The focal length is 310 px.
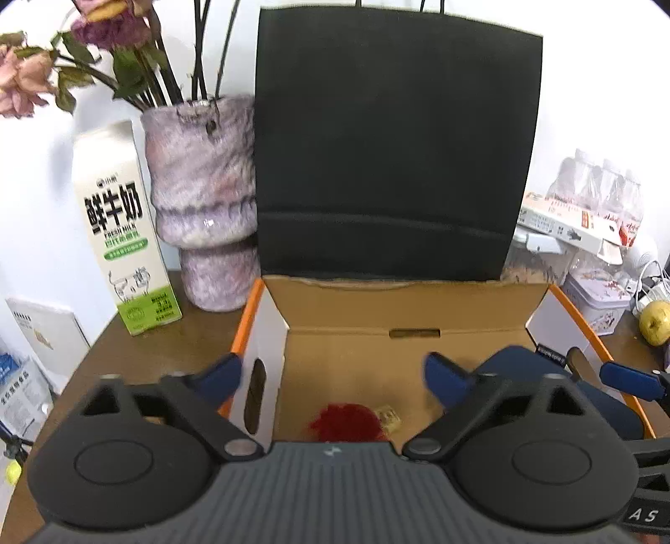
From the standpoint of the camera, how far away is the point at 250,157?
27.9cm

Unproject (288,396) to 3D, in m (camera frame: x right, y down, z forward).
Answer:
(-0.040, 0.105, 0.262)

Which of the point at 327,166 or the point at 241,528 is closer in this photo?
the point at 241,528

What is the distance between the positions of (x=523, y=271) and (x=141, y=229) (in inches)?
16.47

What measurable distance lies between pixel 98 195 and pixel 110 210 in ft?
0.067

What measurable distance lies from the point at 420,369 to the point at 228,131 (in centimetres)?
29.0

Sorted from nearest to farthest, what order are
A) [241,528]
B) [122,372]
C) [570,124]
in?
[241,528] < [122,372] < [570,124]

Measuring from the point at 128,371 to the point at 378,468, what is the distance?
0.320 metres

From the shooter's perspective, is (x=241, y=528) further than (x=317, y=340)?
No

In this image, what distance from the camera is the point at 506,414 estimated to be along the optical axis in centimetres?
7.7

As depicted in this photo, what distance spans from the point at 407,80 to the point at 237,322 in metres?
0.303

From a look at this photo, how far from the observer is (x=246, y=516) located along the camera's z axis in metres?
0.039

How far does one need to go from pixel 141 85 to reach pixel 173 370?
0.285 metres

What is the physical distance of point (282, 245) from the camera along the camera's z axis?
0.998ft

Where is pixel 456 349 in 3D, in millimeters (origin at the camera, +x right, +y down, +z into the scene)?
(133, 76, 312)

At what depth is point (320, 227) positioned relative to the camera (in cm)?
29.1

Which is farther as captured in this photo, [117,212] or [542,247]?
[542,247]

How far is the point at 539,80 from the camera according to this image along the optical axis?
18.1 cm

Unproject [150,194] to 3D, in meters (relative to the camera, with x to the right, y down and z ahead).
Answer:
(-0.190, -0.088, 0.276)

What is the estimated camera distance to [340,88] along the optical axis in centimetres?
22.4

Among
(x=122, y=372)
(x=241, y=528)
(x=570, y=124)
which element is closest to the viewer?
(x=241, y=528)

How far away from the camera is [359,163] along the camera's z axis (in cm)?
25.8

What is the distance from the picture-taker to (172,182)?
256mm
